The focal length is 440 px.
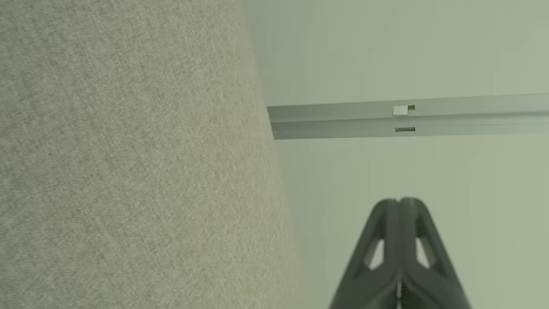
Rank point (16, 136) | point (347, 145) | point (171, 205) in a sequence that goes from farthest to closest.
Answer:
point (347, 145), point (171, 205), point (16, 136)

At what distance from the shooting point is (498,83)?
63.5 centimetres

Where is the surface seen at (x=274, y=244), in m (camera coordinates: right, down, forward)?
(0.002, 0.085, 0.423)

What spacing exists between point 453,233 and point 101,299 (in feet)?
2.361

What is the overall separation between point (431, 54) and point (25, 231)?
60.2 centimetres

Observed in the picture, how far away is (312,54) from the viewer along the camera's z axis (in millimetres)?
715

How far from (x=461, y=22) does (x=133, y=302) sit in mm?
580

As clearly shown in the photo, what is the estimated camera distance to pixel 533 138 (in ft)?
2.172

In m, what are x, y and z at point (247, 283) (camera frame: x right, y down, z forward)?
(-0.020, 0.101, 0.353)

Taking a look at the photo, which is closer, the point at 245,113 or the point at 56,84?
the point at 56,84

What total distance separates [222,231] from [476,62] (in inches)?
19.85

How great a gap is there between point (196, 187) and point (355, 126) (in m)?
0.505

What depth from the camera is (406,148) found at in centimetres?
74.5

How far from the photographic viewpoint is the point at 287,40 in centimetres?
71.8

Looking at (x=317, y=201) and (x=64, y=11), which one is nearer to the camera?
(x=64, y=11)

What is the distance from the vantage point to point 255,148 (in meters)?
0.394

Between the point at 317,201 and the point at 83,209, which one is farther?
the point at 317,201

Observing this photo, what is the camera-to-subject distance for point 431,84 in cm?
67.2

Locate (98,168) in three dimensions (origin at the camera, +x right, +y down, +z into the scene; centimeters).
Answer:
(-7.5, 0.7, 21.7)

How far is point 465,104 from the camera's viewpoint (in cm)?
66.6

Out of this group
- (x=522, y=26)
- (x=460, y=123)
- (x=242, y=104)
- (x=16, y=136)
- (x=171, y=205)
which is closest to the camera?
(x=16, y=136)

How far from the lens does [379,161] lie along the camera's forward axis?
2.546 ft

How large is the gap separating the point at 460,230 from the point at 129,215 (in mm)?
705
